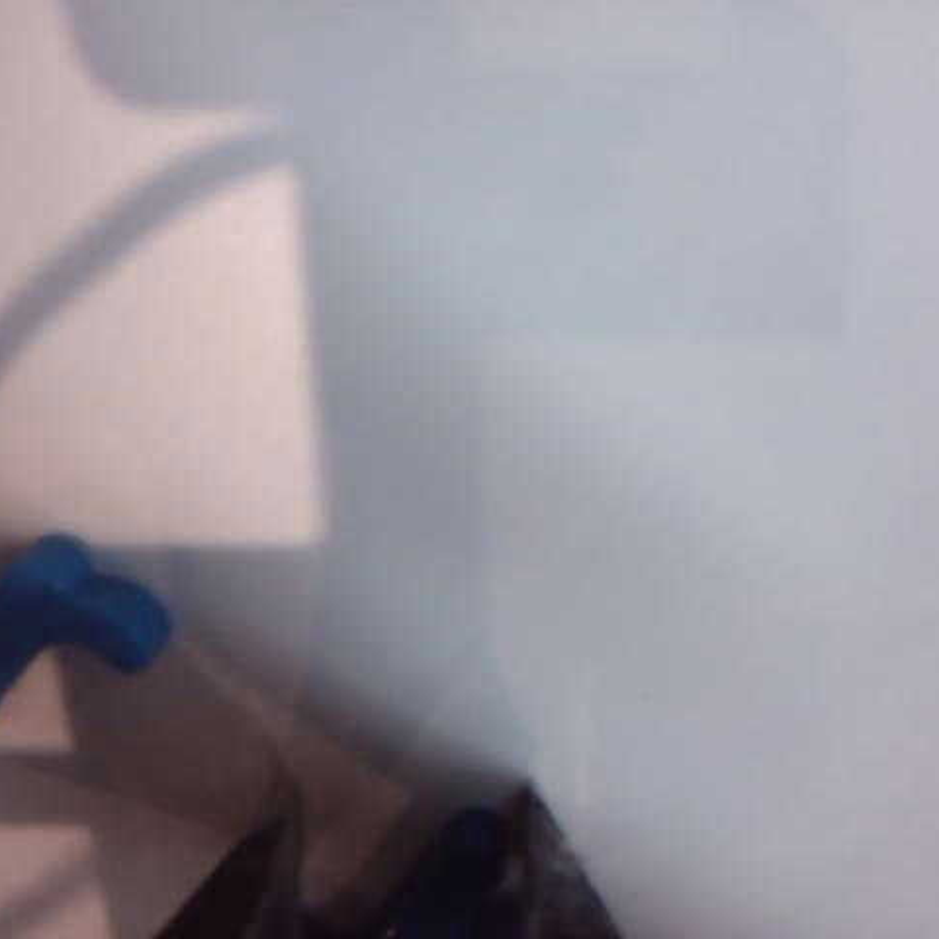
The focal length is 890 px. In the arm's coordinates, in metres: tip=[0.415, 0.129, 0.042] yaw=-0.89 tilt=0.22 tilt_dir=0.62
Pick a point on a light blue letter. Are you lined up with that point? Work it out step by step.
Light blue letter: pixel (42, 626)
Spot straight below the gripper: (412, 791)
Error right in the image ~ -0.034 m
Error up in the image ~ 0.023 m
Image right, in the arm's axes = (cos(yaw), sin(yaw)) = (cos(-0.89), sin(-0.89)) = (0.629, -0.777)
Image up, in the arm's axes = (-sin(yaw), cos(yaw)) = (0.777, 0.629)
Move = error right * image right + error up * image up = -0.034 * (0.629, -0.777) + 0.023 * (0.777, 0.629) = (-0.004, 0.041) m
New position = tip + move = (0.415, 0.129) + (-0.004, 0.041) = (0.411, 0.170) m
Length of the move = sqrt((-0.004)**2 + 0.041**2) = 0.041 m
Lined up (within 0.02 m)? 0.041 >= 0.02, so no
